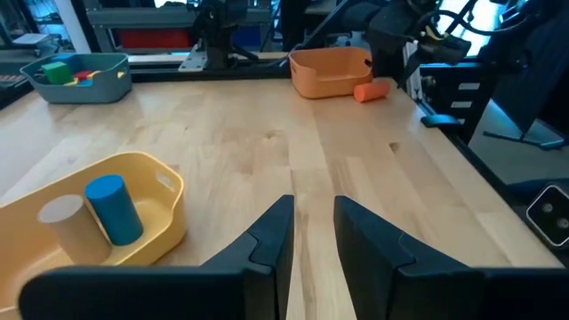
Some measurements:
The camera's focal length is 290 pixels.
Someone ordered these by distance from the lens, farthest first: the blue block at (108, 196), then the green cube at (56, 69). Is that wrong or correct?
Wrong.

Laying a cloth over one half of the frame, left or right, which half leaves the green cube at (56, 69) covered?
Left.

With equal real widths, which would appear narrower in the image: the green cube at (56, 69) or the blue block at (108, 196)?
The green cube.

